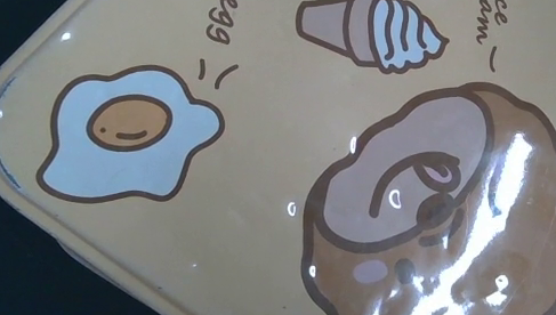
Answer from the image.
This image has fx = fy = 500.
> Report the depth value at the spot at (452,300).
Depth: 12.2 cm.
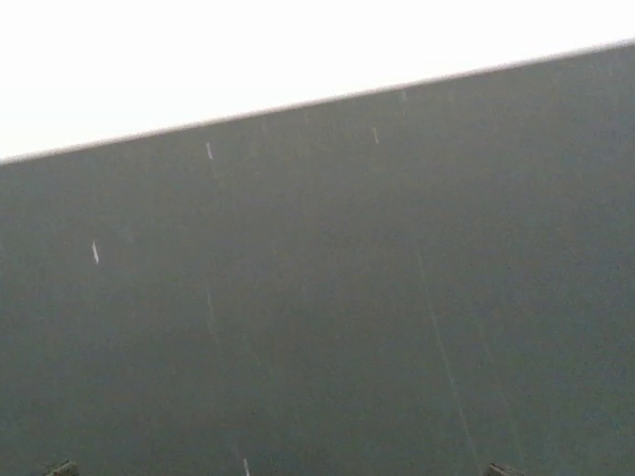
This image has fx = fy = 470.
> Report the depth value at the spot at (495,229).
Depth: 30.5 cm.
